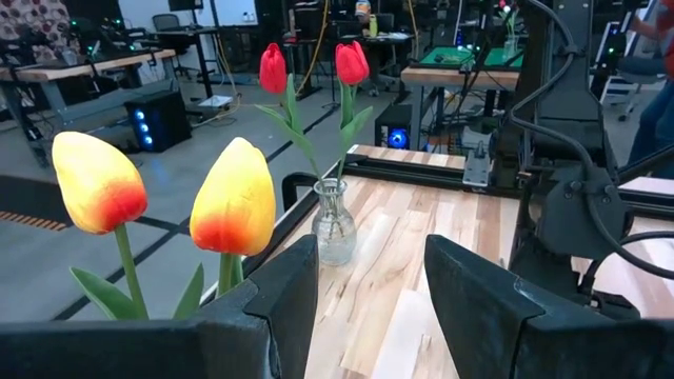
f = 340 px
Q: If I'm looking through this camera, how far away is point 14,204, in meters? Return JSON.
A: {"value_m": 2.5}
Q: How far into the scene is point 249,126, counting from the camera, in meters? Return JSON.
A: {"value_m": 3.8}
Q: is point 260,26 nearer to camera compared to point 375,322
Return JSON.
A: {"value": false}
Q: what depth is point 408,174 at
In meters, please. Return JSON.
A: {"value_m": 0.8}
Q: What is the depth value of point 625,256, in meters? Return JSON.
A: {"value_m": 0.3}
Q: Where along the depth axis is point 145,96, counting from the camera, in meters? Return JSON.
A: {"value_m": 3.2}
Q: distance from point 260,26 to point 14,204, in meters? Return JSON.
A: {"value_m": 3.7}
